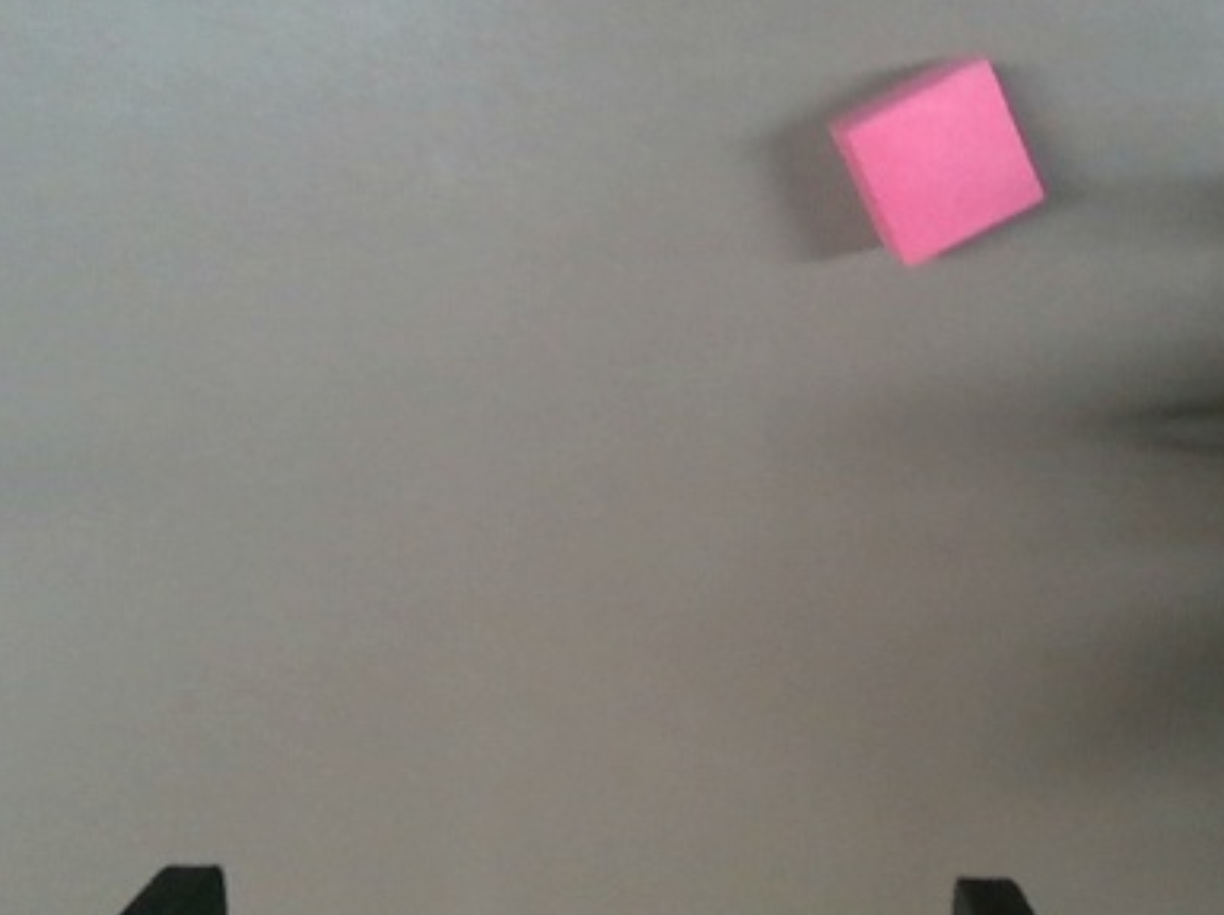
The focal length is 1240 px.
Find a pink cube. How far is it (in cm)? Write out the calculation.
Pixel: (936, 157)
Edges: (902, 83), (977, 234)
Span in the image = √((977 - 902)² + (234 - 83)²) = 169 px
Physical span ≈ 6.5 cm
Depth = focal length × physical span / span in the image = 1240 × 6.5 / 169 = 47.7 cm
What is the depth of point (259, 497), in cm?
59.1
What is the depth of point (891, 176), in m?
0.478
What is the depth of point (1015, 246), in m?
0.544
